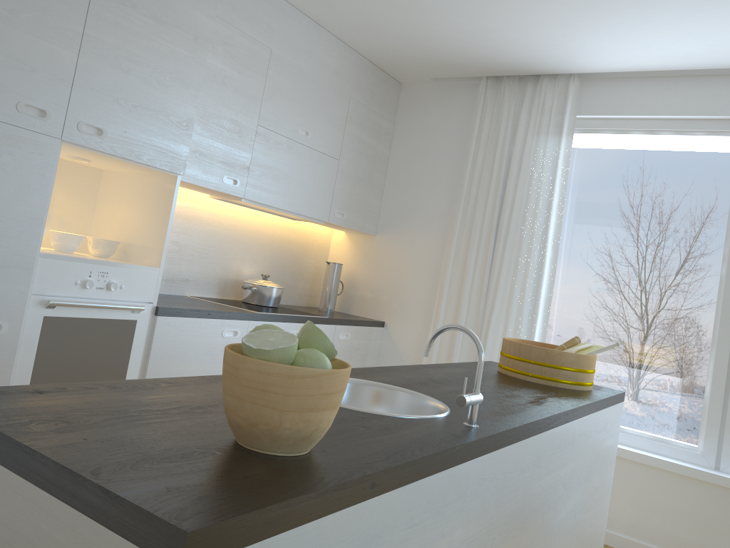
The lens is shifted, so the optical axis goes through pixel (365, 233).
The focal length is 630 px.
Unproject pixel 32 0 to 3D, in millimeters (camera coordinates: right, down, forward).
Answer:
(-1169, -821, 2217)

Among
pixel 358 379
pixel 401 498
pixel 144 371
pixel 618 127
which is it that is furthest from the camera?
pixel 618 127

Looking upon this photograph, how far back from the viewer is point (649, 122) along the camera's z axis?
3.79 m

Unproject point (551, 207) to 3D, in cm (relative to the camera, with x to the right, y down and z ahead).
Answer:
(115, -16, 390)

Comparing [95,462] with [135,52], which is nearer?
[95,462]

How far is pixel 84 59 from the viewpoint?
240cm

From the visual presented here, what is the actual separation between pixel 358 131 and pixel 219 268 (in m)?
1.32

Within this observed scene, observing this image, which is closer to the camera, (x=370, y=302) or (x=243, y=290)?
(x=243, y=290)

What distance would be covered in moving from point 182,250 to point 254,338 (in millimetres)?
2829

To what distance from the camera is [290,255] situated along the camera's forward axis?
4.46 m

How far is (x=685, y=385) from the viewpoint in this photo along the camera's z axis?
3515 mm

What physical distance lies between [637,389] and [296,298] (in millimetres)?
2308

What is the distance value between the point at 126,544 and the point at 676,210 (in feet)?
12.0

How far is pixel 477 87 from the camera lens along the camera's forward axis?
438 centimetres

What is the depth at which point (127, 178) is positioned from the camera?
3.04m

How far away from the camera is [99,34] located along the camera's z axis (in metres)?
2.44

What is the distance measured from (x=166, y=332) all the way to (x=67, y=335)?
1.55 ft

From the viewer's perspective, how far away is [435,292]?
14.2ft

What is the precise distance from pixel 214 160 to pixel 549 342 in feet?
7.56

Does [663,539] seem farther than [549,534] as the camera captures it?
Yes

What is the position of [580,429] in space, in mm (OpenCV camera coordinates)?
(697, 630, 2040)

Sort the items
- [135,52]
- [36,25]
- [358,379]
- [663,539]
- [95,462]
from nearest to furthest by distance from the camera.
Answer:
[95,462] → [358,379] → [36,25] → [135,52] → [663,539]

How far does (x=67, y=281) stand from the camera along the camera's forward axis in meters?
2.46
